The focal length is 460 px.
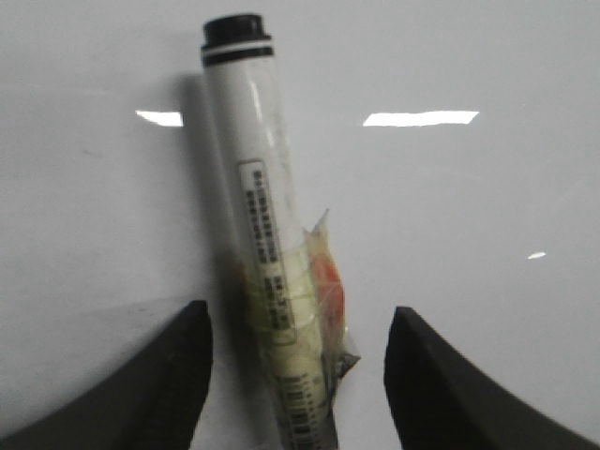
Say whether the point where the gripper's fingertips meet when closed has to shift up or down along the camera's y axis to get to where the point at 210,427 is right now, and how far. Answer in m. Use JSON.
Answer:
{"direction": "down", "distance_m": 0.029}

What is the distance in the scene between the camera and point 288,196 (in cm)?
10.6

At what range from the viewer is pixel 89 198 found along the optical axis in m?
0.108

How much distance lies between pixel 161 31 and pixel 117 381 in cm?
7.7

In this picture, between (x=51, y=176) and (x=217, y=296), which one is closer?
(x=51, y=176)

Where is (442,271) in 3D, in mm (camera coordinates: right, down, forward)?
(49, 22, 159)

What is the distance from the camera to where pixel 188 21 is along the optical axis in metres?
0.111

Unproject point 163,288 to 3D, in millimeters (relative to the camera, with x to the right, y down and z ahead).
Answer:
(-35, 21, 119)

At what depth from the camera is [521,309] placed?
0.180m

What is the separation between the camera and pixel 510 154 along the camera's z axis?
0.164m

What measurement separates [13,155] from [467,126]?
12.9 centimetres

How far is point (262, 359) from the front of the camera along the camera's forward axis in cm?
11.6

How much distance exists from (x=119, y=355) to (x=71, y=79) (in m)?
0.067

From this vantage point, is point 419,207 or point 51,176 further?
point 419,207

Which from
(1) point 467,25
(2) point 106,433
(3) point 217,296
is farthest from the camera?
(1) point 467,25

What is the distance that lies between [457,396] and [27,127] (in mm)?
100

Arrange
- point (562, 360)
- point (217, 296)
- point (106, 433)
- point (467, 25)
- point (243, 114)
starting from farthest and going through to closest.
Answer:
1. point (562, 360)
2. point (467, 25)
3. point (217, 296)
4. point (243, 114)
5. point (106, 433)

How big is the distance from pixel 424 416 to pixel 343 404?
6.5cm

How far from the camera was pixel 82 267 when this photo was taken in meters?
0.110

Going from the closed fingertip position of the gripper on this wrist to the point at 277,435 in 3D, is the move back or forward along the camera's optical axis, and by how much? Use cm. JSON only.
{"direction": "forward", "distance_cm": 2.4}

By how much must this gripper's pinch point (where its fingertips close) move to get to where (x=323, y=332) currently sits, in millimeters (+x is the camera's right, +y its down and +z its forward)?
(6, -1, 2)

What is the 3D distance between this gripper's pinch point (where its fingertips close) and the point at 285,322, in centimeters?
1.0

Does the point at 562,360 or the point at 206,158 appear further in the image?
the point at 562,360

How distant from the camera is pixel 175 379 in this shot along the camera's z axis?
85 millimetres

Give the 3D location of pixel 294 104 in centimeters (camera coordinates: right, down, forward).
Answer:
(-0.2, -2.8, 12.6)

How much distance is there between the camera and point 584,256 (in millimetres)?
191

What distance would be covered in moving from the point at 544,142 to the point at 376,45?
0.080 meters
